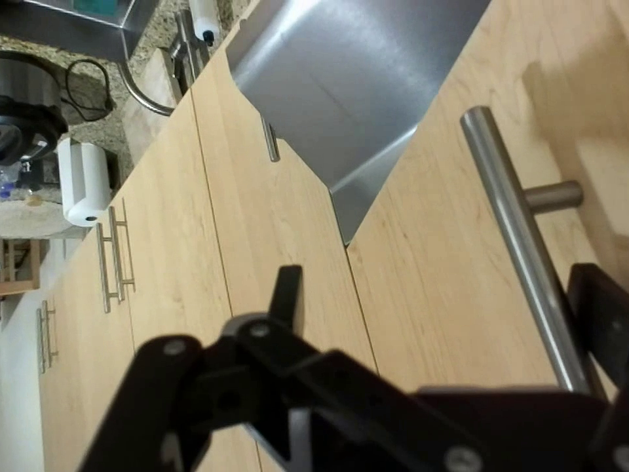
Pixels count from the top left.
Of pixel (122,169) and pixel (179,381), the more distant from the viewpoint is pixel (122,169).
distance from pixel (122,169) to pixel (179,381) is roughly 209 cm
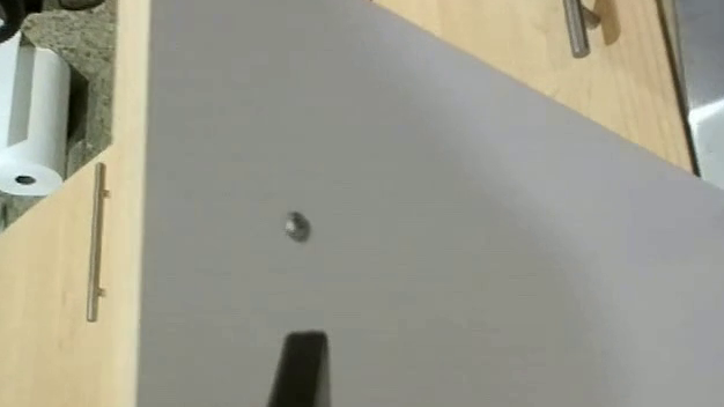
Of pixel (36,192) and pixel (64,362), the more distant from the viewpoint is pixel (36,192).
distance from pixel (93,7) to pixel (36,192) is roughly 42 cm
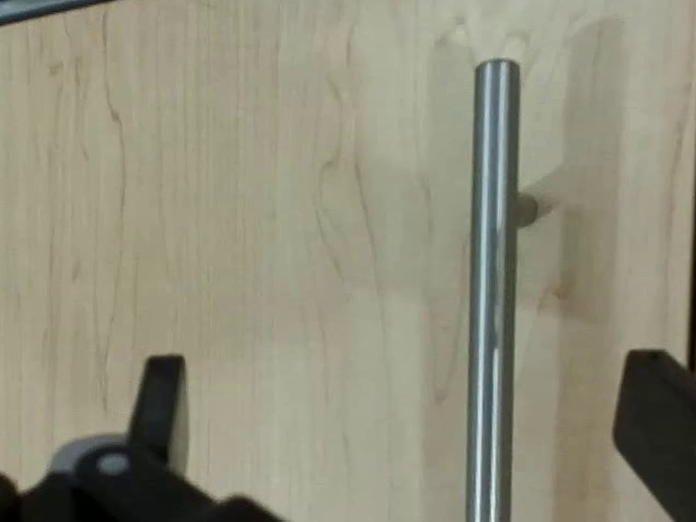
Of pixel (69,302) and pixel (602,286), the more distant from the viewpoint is pixel (69,302).
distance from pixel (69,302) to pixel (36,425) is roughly 6 cm
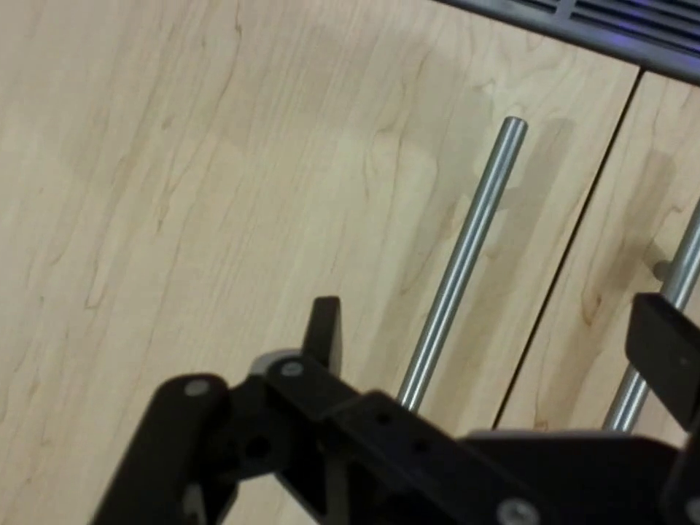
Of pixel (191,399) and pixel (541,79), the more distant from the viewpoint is pixel (541,79).
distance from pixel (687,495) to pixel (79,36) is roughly 37 cm
